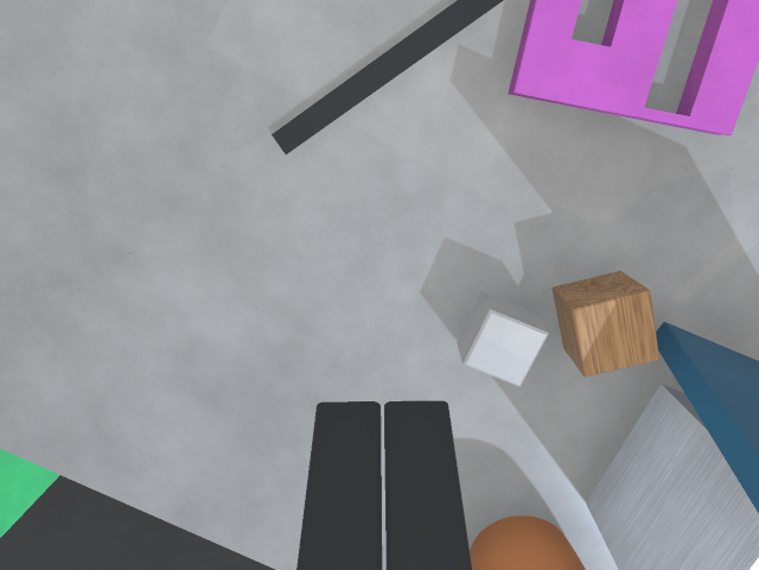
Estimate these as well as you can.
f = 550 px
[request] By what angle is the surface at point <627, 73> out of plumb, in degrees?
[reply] around 90 deg
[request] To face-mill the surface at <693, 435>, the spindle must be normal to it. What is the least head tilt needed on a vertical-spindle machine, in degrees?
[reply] around 90 deg
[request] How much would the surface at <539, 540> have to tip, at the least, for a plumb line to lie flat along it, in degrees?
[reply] around 5 deg
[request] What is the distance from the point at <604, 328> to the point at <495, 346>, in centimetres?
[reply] around 6 cm
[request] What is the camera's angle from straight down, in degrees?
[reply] around 17 deg
